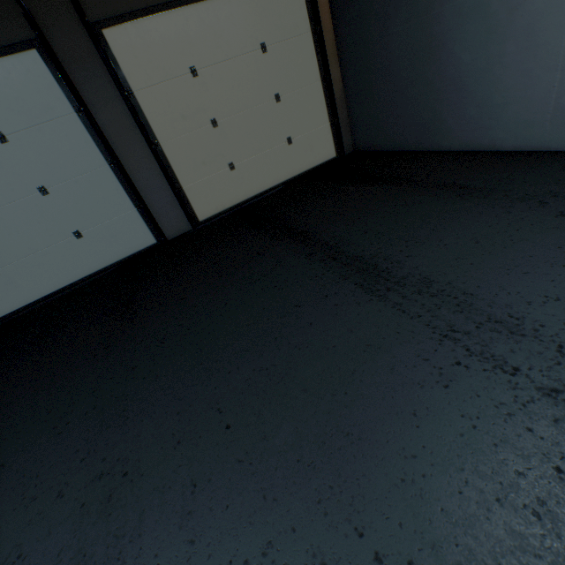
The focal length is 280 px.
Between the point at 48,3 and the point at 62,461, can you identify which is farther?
the point at 48,3

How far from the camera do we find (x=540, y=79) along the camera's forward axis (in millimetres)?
2193

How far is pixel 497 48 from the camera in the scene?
2.32 m

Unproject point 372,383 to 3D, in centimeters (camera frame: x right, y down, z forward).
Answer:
(38, 42, 119)

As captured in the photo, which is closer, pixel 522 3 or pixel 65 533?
pixel 65 533

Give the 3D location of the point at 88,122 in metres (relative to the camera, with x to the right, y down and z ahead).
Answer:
(-1.98, -1.64, 2.89)

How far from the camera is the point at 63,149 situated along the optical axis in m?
2.88

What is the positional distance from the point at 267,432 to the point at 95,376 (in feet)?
4.36

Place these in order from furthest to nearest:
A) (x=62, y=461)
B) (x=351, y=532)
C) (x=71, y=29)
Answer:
1. (x=71, y=29)
2. (x=62, y=461)
3. (x=351, y=532)

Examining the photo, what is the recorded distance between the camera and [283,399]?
4.13 feet

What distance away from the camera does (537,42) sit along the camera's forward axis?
2.11 m

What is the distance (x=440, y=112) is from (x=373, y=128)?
102 cm

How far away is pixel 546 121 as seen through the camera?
2.28 metres

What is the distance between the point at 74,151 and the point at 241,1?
2.41m

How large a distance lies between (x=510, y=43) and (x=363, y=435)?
123 inches

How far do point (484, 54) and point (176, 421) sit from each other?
11.8 ft

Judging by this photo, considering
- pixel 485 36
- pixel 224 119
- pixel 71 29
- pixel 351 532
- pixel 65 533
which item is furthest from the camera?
pixel 224 119

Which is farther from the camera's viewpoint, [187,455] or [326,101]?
[326,101]

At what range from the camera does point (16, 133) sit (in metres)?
2.69

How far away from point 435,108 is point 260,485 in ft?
12.0

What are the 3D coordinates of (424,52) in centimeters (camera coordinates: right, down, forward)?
(141, -229, 282)

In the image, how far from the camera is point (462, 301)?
1386 mm

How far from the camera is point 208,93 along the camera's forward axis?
325cm
